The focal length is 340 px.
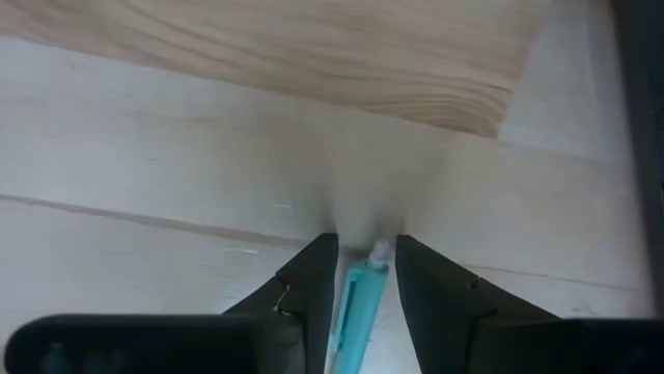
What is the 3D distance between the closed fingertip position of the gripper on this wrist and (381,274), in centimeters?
1.1

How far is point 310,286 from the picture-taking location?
2.72 inches

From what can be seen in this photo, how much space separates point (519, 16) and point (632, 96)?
4.2 centimetres

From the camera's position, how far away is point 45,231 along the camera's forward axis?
100 millimetres

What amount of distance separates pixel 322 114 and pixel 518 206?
6.9cm

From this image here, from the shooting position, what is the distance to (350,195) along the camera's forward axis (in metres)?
0.10

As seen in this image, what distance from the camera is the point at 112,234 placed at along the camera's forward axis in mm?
102

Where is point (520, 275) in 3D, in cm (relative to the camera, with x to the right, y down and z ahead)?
(6.7, 3.1, 11.9)

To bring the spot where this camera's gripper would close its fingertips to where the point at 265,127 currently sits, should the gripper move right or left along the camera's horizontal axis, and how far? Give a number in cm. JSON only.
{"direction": "left", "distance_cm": 2.9}

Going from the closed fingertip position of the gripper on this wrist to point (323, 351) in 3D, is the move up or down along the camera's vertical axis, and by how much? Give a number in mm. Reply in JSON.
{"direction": "down", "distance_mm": 21}

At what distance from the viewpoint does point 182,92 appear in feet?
0.29

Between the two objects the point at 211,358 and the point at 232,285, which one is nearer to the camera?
the point at 211,358

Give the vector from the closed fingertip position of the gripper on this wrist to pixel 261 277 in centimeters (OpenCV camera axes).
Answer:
(-3.4, 1.1, 0.2)

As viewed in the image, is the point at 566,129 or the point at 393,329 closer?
the point at 566,129

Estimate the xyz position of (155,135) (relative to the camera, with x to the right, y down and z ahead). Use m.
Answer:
(-0.048, -0.015, 0.091)

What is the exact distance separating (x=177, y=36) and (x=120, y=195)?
0.05 m

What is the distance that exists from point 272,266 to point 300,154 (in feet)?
0.13

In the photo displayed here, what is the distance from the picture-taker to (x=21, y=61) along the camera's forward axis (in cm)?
8.2

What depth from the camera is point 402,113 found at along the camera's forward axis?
0.306 feet

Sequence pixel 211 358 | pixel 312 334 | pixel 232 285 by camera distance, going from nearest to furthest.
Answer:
pixel 211 358 < pixel 312 334 < pixel 232 285

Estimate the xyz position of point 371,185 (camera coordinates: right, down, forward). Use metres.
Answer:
(0.012, -0.001, 0.101)

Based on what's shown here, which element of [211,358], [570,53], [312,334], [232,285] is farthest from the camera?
[232,285]

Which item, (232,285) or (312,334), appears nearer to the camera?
(312,334)

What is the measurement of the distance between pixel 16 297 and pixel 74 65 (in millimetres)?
80

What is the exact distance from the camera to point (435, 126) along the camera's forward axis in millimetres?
95

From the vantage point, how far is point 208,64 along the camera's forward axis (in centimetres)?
8.5

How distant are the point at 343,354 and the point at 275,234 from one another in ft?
0.18
